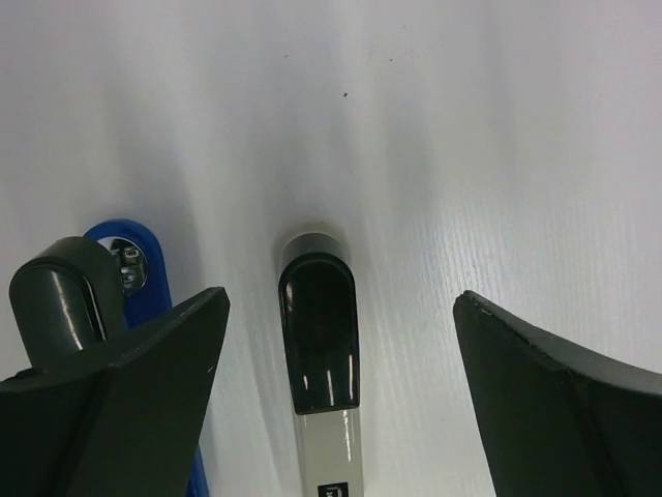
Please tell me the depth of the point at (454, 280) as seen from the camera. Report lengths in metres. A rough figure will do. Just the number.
0.21
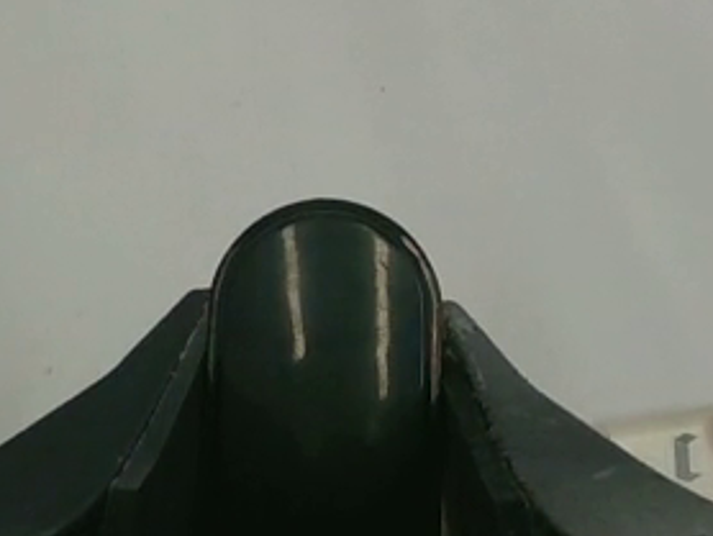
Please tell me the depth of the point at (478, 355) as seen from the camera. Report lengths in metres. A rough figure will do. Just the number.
0.12
